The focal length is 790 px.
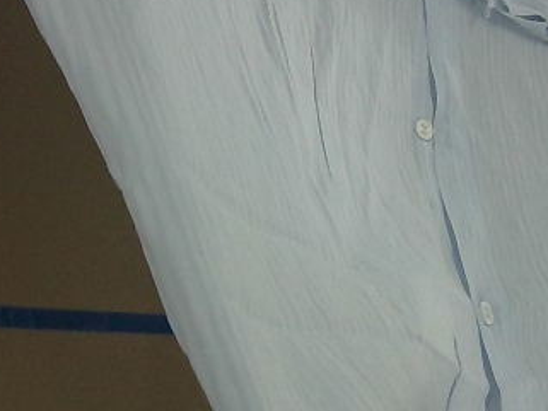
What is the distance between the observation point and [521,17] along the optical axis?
0.456 metres

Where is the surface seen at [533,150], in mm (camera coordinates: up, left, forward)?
(30, -144, 439)

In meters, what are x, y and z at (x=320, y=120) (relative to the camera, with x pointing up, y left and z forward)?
(0.037, -0.020, 0.347)

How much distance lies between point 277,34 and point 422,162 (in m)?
0.098

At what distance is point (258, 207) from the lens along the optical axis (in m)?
0.301

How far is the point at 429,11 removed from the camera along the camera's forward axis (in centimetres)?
42.5

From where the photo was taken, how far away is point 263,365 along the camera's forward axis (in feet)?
0.868

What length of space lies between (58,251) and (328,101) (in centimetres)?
14.3

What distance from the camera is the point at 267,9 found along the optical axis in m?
0.351

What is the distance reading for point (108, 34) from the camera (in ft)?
0.925

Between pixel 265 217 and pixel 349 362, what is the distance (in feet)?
0.207

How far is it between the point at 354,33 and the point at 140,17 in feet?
0.425

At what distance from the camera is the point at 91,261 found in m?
0.377

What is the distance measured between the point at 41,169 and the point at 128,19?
4.28 inches

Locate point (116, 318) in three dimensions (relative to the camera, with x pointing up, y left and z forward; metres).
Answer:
(-0.053, 0.073, 0.370)

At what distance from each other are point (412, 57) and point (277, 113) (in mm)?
112

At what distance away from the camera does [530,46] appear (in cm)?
45.9

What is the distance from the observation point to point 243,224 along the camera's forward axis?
291 millimetres
